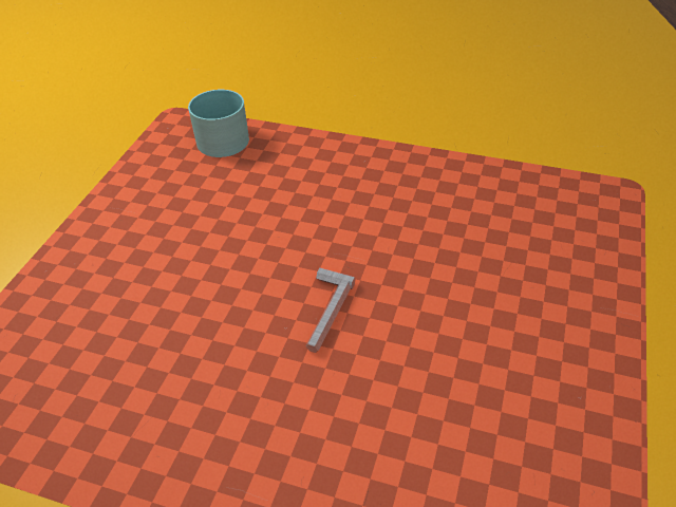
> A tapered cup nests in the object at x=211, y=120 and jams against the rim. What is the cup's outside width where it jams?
1.6 in
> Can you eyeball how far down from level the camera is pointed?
45°
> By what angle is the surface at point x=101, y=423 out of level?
0°
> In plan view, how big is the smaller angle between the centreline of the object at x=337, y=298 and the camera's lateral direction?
68°
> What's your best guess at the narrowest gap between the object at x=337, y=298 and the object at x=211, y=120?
5.8 in
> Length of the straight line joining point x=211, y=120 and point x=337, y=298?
7.2 in
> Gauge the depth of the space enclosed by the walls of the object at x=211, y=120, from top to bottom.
1.2 in
